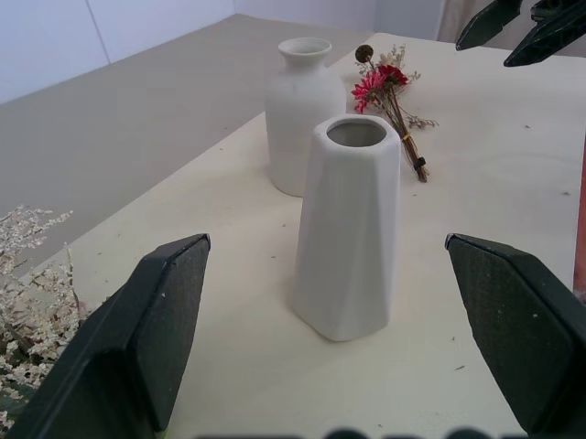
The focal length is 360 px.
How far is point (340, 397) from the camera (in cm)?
21.9
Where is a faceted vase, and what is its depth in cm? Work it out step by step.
Pixel: (349, 229)
Opposite edges: (300, 222), (396, 233)
Size in pixels = sqrt((396 - 300)**2 + (233 - 222)**2) = 97 px
True size ~ 5.5 cm
Depth = focal length * true size / size in pixels = 360 * 5.5 / 97 = 20.4 cm
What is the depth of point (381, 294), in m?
0.224
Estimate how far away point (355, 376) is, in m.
0.228
